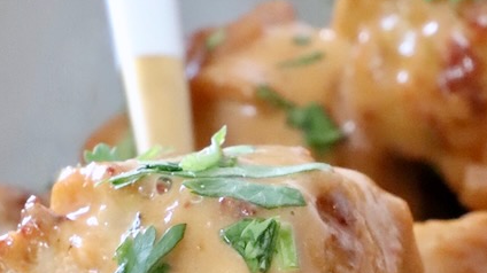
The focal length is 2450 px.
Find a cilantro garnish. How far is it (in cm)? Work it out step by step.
Position in the image: (224, 174)
Edge pixels: (110, 178), (319, 170)
Size in pixels = √((319 − 110)² + (178 − 170)²) = 209 px
Physical size ≈ 1.8 cm
Distance = focal length × physical size / size in pixels = 2450 × 1.8 / 209 = 21.1 cm
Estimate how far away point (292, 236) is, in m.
0.205
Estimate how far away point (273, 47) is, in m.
0.278
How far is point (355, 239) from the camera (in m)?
0.213
